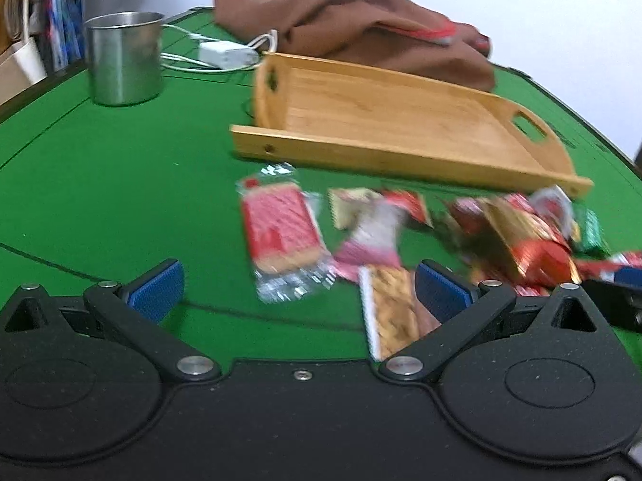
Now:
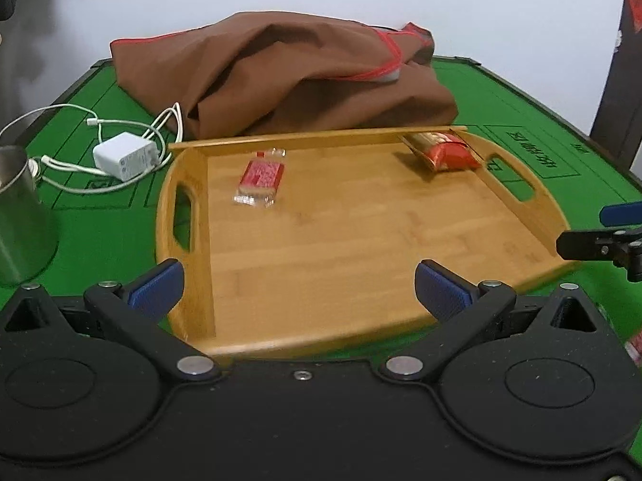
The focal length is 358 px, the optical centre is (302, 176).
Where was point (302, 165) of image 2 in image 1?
[366, 87]
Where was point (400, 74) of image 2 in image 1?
[453, 42]
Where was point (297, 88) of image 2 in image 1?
[370, 32]
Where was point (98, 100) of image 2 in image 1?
[196, 29]
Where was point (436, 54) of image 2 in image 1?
[492, 60]
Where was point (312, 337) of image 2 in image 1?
[359, 145]
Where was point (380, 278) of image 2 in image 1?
[413, 146]
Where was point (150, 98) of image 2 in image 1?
[245, 31]
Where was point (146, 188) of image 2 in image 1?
[240, 77]
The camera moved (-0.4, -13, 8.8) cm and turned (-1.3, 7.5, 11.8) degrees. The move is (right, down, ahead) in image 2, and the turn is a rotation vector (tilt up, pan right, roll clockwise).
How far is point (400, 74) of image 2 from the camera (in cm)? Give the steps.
Match in image 1: (453, 42)
Lens distortion: too large to triangulate
Depth ≈ 43.3 cm
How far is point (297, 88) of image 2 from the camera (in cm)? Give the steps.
Match in image 1: (370, 32)
Lens distortion: too large to triangulate
Depth ≈ 39.4 cm
